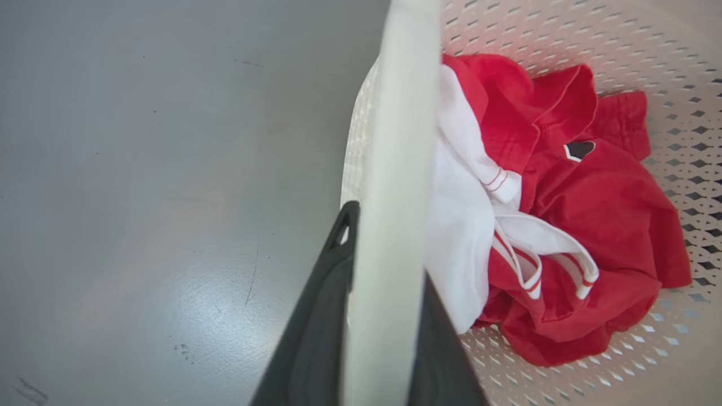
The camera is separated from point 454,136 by 140 mm.
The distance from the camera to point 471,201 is 144 mm.
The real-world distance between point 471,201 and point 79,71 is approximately 301 mm.
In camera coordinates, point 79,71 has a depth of 204 mm.
